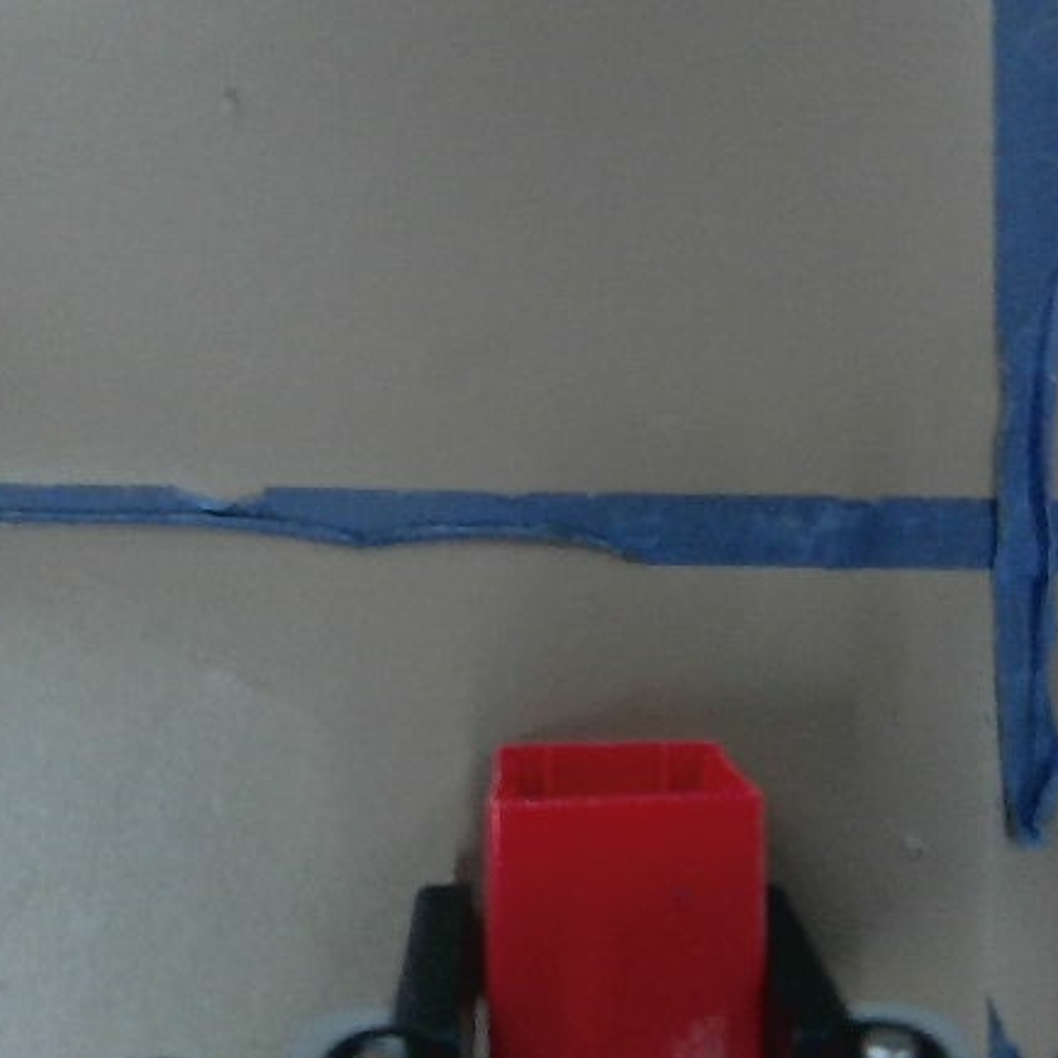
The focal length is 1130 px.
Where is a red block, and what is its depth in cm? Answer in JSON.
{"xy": [625, 849], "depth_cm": 12.9}
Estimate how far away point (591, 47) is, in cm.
16.1
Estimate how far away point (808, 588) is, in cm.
16.0
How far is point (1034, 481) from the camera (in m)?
0.160
